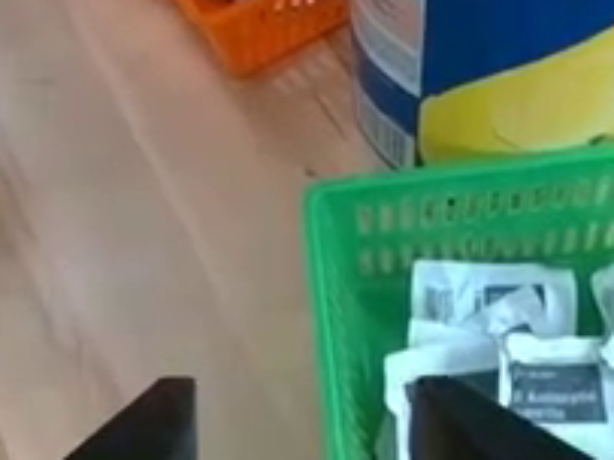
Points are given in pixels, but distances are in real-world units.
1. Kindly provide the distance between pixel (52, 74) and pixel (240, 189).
roughly 4.0 in
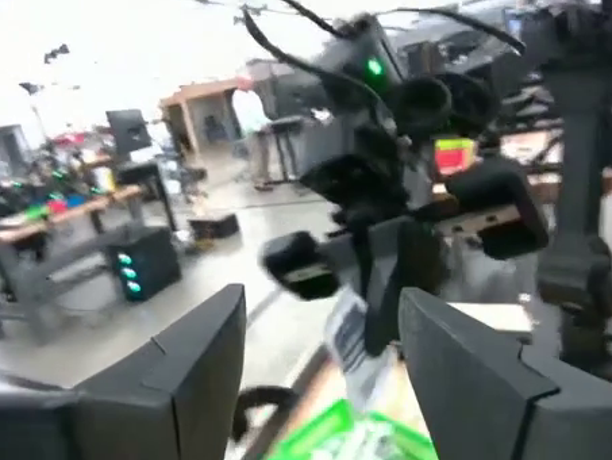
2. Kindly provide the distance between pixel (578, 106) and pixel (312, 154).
roughly 15.2 in
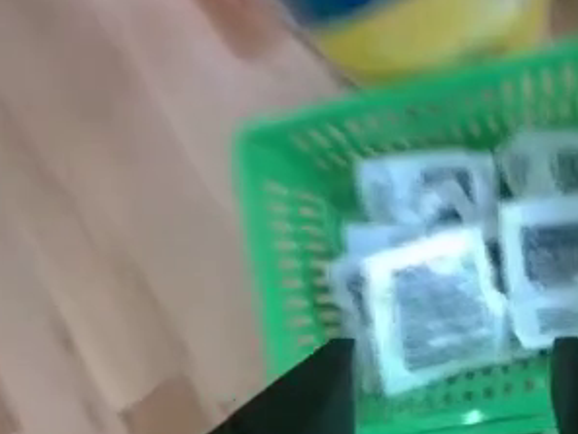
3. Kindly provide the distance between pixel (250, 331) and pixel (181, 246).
roughly 2.0 in
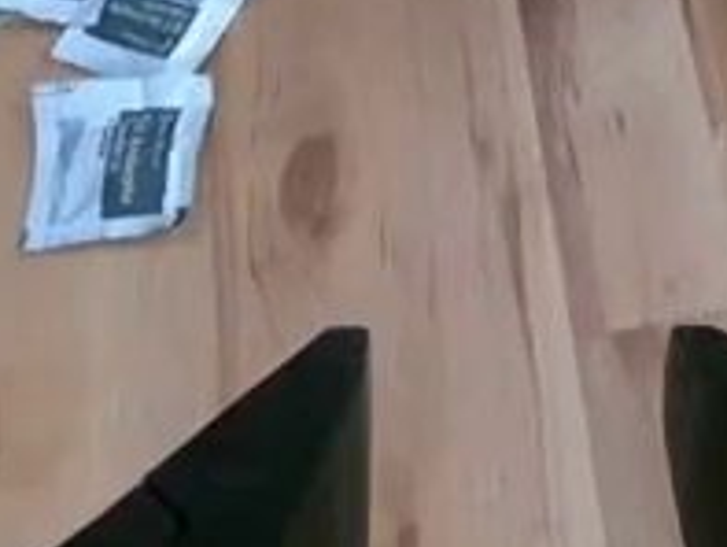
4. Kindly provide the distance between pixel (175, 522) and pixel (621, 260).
roughly 9.5 in
